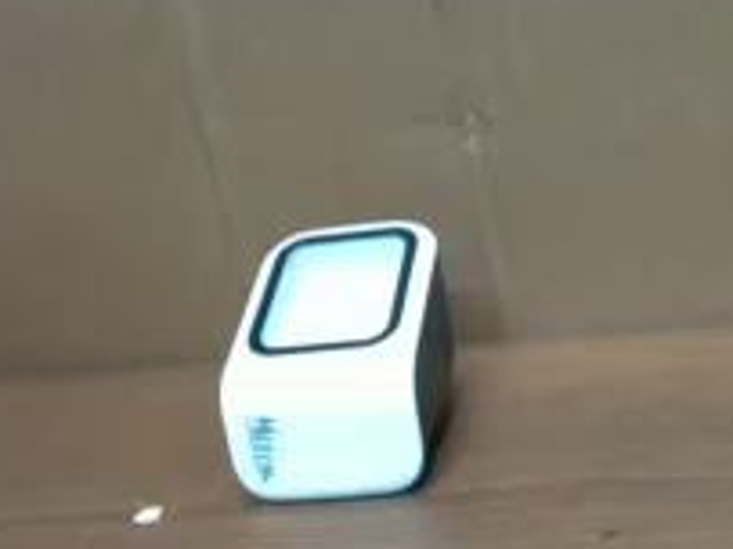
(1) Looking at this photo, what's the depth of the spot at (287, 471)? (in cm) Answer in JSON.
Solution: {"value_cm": 53.1}
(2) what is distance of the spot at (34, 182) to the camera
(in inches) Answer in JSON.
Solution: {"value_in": 28.5}
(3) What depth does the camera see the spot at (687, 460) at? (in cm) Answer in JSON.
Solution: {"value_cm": 49.2}
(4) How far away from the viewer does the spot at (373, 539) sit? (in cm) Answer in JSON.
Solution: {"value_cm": 49.2}
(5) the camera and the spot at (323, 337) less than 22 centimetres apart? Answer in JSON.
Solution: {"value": false}
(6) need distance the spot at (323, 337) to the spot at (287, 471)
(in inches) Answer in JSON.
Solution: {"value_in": 2.4}
